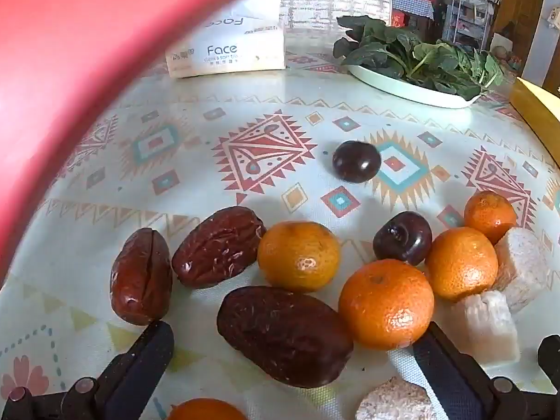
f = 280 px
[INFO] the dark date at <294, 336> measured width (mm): 30
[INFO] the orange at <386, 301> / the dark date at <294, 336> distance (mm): 33
